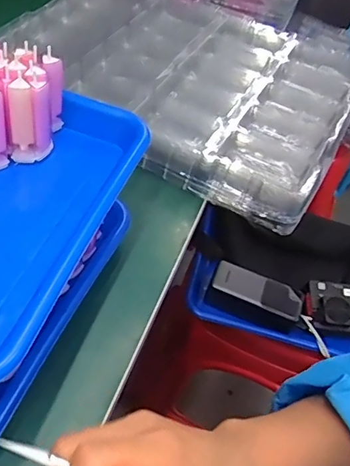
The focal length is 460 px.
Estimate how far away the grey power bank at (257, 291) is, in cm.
66.0
